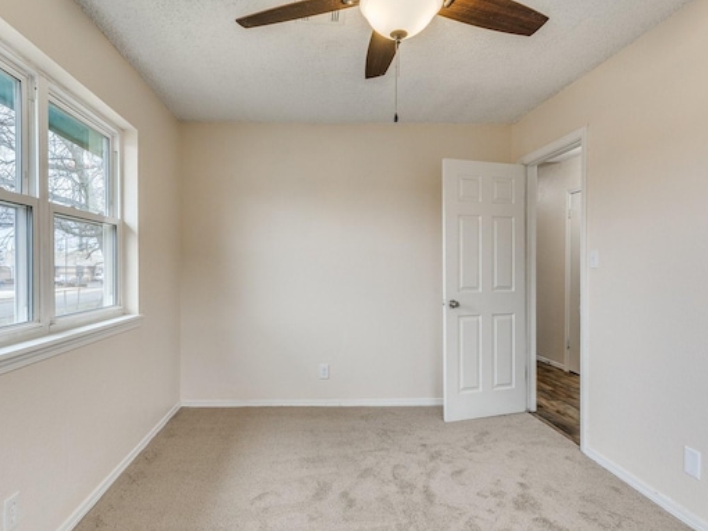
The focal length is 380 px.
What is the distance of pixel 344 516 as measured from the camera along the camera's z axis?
1747 mm

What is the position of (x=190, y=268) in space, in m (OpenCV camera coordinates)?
(-1.36, 0.02, 3.07)

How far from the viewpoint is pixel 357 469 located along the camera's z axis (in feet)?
7.08

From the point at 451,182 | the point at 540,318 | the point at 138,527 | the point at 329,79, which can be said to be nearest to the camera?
the point at 138,527

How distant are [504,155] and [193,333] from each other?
3.04 metres

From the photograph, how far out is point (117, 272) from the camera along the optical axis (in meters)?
2.24

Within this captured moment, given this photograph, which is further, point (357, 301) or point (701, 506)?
point (357, 301)

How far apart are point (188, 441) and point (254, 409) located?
650 millimetres

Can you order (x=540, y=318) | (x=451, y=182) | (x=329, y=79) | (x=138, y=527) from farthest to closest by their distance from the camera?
(x=540, y=318) → (x=451, y=182) → (x=329, y=79) → (x=138, y=527)

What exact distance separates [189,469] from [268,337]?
117cm

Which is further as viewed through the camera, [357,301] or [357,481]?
[357,301]

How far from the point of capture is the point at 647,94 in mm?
2017

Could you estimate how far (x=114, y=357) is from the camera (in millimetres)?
1998

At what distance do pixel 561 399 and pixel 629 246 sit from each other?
1.78 metres

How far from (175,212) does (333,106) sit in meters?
1.50

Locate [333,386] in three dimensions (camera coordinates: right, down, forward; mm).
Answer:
(-175, 1015, 3138)

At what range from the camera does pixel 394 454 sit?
2341mm

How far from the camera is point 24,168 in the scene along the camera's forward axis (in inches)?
58.7

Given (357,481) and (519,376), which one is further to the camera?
(519,376)

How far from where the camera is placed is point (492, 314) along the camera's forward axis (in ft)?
9.68

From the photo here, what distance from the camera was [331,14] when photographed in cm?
181

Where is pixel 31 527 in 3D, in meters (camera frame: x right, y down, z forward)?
(-1.24, 1.01, 1.38)

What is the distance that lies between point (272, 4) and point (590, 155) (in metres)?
2.01
